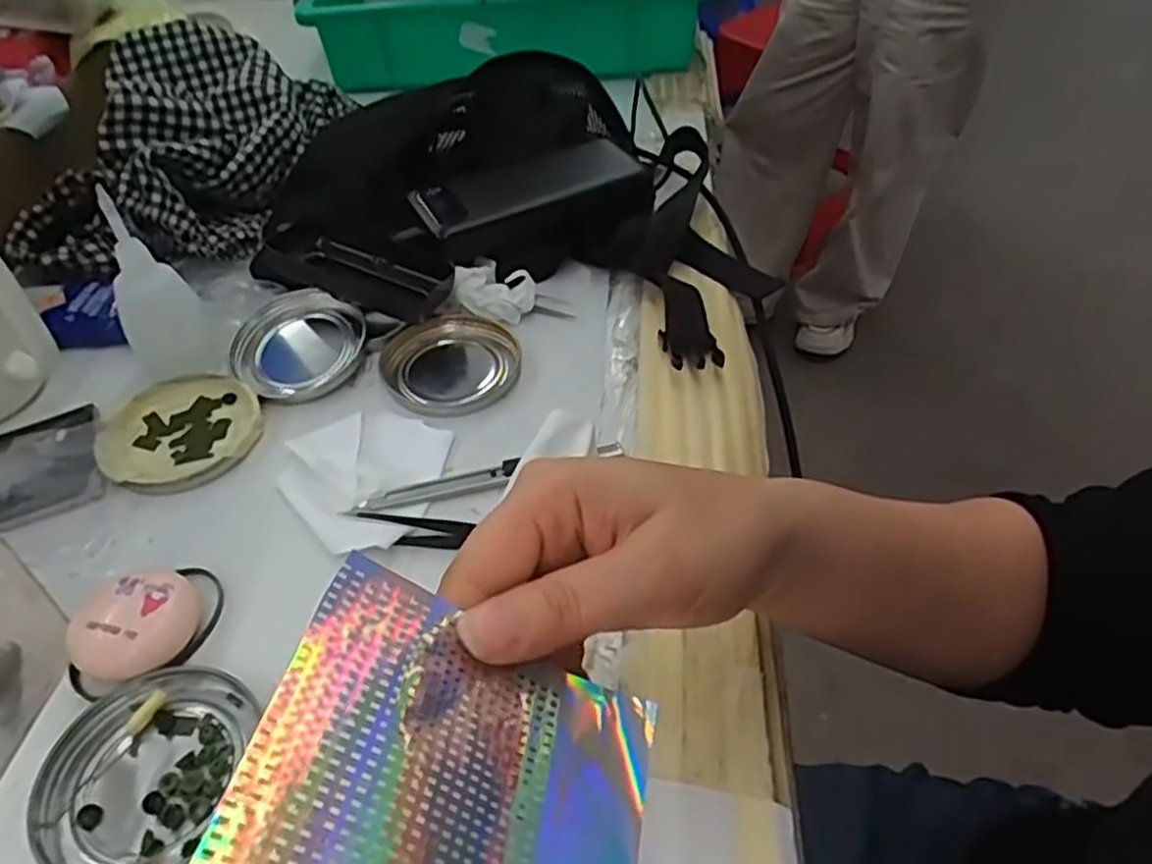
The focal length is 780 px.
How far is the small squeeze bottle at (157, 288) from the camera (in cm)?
42.3
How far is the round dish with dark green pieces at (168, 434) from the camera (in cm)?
41.5
